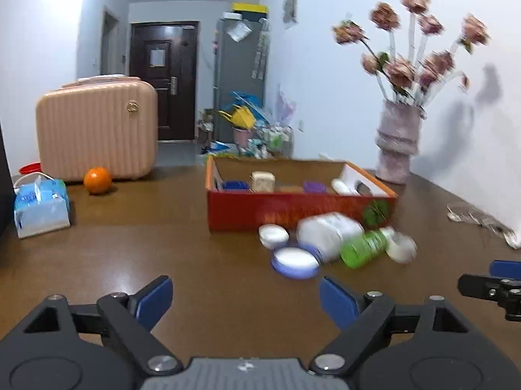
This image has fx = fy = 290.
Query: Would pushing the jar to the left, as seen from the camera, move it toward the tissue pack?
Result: yes
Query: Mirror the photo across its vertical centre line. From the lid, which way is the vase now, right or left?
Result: left
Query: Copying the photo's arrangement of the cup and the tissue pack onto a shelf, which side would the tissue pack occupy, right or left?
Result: left
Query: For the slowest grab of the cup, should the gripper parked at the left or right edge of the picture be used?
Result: left
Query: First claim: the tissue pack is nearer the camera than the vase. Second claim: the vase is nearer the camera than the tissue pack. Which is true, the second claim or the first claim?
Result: the first claim
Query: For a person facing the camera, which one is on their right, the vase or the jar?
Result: the jar
